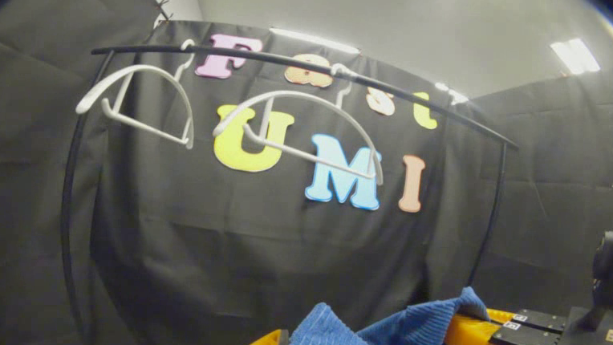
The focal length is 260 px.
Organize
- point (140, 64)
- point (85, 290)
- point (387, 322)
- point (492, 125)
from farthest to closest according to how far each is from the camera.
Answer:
point (492, 125) > point (140, 64) > point (85, 290) > point (387, 322)

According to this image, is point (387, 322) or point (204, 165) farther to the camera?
point (204, 165)

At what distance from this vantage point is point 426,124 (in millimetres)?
1291

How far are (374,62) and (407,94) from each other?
1.096 metres

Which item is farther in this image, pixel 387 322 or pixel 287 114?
pixel 287 114

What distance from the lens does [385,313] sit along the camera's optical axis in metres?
1.093

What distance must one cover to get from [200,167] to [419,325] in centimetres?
95.5

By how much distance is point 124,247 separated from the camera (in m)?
0.781

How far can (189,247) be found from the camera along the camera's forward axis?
856 mm

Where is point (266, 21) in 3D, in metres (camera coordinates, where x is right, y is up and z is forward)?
(-0.403, 1.977, 2.431)

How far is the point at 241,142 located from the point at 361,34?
2.282 metres

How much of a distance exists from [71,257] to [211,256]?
1.905 feet

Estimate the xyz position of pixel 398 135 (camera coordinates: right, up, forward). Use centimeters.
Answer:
(46.1, 22.0, 122.3)

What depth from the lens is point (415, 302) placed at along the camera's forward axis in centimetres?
113.6

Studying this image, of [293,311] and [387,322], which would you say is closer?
[387,322]

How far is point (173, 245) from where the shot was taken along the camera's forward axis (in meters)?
0.840

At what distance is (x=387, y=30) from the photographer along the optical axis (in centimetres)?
220.3

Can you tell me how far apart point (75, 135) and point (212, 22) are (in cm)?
116.7

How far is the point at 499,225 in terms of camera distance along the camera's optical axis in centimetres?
87.5

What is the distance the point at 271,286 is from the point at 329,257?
0.901ft

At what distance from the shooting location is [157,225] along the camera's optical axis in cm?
84.2

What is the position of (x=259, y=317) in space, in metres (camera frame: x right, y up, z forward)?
(-0.184, -0.666, 0.877)

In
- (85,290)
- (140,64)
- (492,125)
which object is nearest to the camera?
(85,290)
